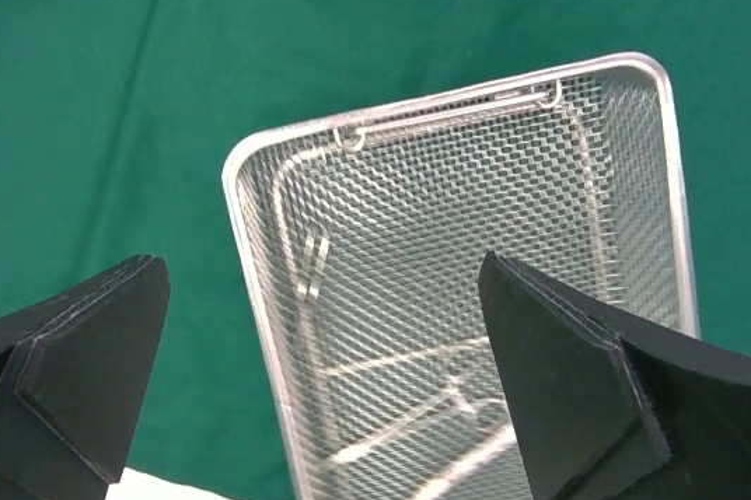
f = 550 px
Looking at this frame, how far are the fingertips from the cloth at (x=109, y=17)? Answer in mm. Just the number.
266

